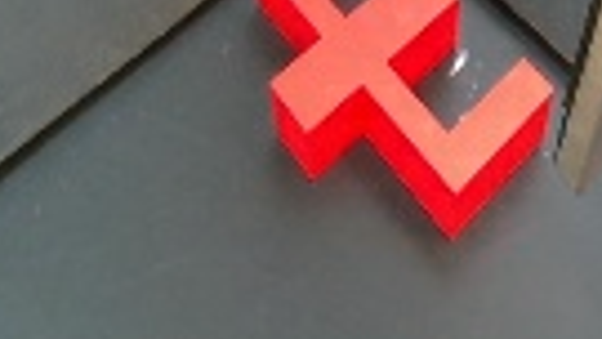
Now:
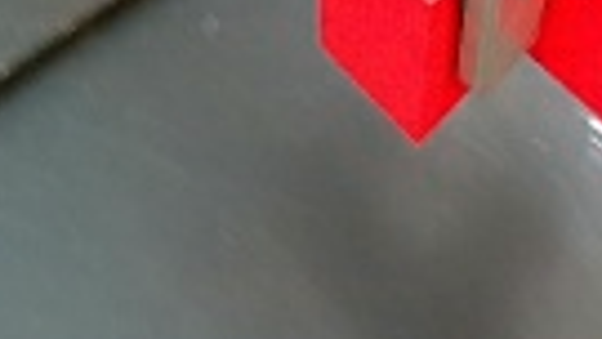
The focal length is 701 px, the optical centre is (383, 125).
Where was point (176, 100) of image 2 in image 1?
[206, 99]
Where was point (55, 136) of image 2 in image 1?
[134, 121]
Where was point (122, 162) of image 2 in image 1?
[175, 138]
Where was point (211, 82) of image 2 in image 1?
[228, 87]
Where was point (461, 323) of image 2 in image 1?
[371, 235]
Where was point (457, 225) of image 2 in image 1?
[373, 178]
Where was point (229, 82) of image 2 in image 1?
[239, 87]
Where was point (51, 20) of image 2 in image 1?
[128, 48]
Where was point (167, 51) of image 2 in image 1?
[199, 66]
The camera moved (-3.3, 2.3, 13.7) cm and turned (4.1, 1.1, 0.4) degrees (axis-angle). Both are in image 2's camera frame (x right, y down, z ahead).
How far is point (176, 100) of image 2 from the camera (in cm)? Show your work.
Match in image 1: (206, 99)
Lens distortion: small, but non-square pixels can throw off triangulation
Estimated depth ~ 22.3 cm
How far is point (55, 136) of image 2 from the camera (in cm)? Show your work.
Match in image 1: (134, 121)
Lens distortion: small
Corrected for the turn = (134, 121) rotated by (-4.1, -1.1, -0.4) degrees = (118, 173)
Shift in x = 118 - 55 = 63 px
Pixels from centre = 118 - 383 = -265 px
Depth = (focal length * move right - pixels from centre * move ahead) / shift = (701 * (-3.3) - (-265) * 13.7) / 63 = (-2313.3 - (-3630.5)) / 63 = 1317.2 / 63 = 20.9 cm
